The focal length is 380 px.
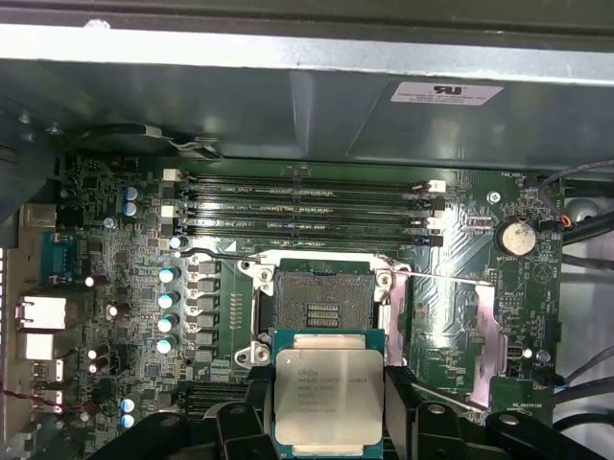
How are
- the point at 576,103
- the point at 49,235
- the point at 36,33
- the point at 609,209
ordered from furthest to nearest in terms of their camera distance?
the point at 609,209, the point at 49,235, the point at 576,103, the point at 36,33

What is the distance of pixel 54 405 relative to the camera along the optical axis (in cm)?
21.3

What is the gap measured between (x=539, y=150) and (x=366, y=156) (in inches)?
3.42

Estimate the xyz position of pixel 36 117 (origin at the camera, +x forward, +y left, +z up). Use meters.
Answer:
(0.158, 0.114, 0.050)

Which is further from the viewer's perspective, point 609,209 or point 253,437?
point 609,209

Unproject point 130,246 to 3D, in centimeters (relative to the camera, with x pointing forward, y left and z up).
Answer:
(22.8, 10.6, -0.7)

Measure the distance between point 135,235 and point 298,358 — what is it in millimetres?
138

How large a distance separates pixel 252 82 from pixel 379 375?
0.373 ft

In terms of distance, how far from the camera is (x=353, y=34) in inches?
3.08

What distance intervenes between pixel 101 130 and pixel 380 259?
0.161 metres

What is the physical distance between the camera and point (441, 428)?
0.317ft

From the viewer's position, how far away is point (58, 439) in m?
0.222

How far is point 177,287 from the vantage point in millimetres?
228

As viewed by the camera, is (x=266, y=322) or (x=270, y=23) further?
(x=266, y=322)

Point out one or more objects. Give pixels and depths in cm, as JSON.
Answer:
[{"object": "cpu", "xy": [328, 384], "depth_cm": 14.5}, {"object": "coin battery", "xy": [518, 237], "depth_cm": 22.3}, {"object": "socket", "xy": [321, 302], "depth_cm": 22.5}]

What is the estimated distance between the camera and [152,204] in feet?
0.748

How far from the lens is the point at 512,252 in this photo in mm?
223

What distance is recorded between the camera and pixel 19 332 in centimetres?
19.9
